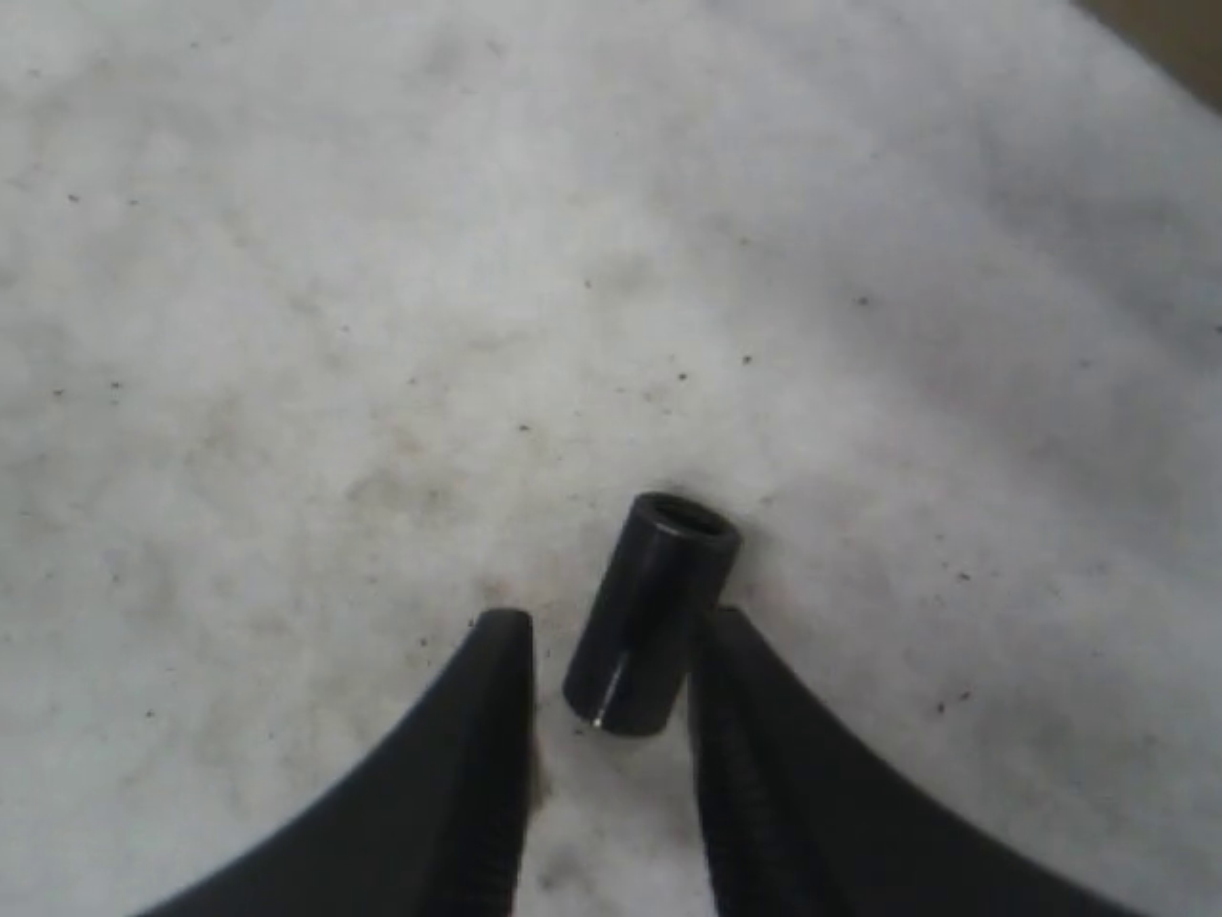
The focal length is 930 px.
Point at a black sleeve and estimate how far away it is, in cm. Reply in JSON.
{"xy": [653, 602], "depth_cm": 13.9}
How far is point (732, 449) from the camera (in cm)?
14.9
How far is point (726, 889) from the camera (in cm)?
9.7
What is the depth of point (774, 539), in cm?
15.1
